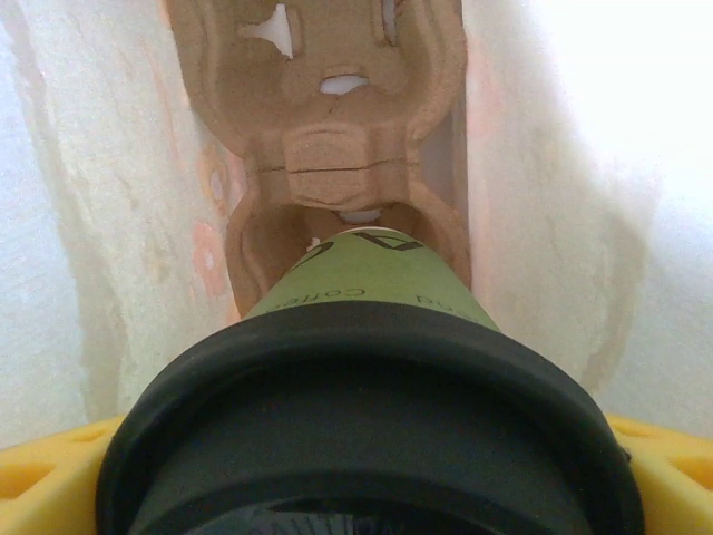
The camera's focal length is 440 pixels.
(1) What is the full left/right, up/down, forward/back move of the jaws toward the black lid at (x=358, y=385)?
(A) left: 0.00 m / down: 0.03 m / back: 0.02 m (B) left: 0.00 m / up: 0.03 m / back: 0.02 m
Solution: B
